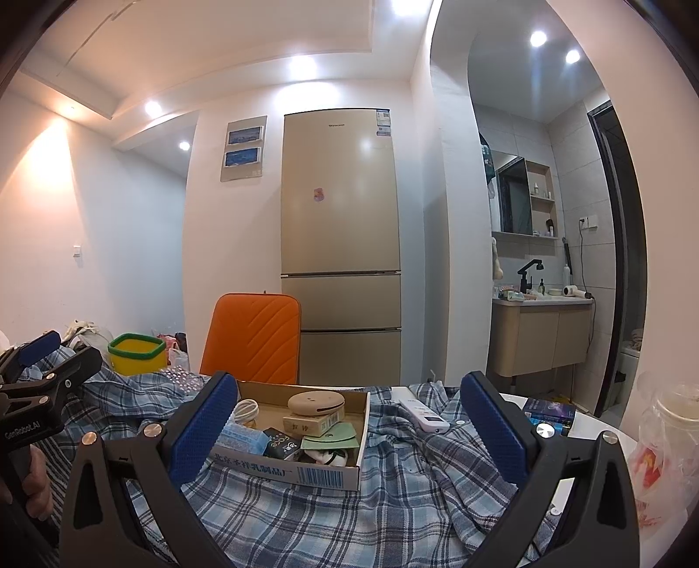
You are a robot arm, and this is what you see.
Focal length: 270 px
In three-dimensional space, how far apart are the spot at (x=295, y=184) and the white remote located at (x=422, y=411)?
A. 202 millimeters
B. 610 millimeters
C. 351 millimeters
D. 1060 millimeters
D
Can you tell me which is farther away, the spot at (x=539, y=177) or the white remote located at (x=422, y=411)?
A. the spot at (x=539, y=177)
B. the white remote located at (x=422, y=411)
A
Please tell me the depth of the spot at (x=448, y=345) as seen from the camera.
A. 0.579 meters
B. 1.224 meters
B
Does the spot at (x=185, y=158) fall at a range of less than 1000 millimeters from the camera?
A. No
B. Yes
A
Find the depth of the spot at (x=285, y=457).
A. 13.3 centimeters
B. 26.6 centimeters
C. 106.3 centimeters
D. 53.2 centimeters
B
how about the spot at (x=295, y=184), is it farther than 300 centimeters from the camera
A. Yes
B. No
B
